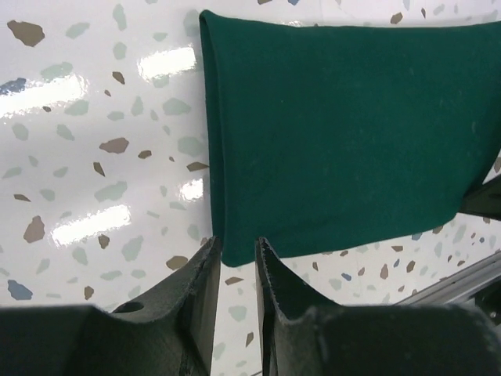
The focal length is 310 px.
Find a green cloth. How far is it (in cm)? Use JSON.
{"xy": [354, 135], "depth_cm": 24.9}
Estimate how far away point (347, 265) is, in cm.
34.1
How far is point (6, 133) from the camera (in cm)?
20.9
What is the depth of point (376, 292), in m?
0.367
